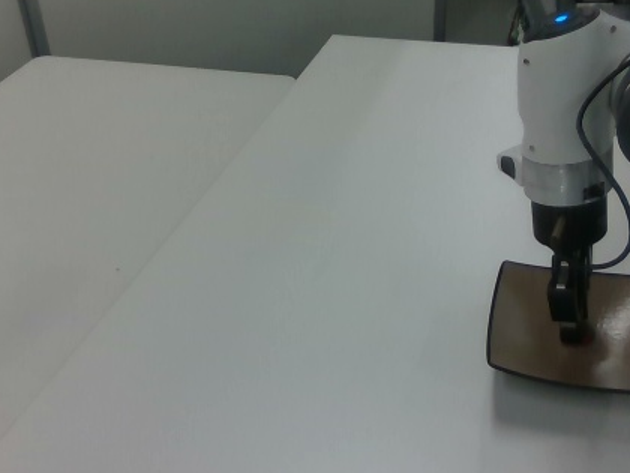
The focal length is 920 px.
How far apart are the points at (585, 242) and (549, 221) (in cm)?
4.3
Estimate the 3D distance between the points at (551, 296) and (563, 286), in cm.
1.7
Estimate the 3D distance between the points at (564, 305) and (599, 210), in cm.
10.4
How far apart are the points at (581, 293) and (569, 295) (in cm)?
4.5
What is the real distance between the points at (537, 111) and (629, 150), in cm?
10.3
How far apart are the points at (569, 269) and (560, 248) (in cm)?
2.6
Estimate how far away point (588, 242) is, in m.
0.942
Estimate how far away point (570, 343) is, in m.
1.020
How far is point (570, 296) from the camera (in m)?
0.943
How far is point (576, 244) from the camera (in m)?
0.941
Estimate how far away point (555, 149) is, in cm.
88.8
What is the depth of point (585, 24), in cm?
83.2
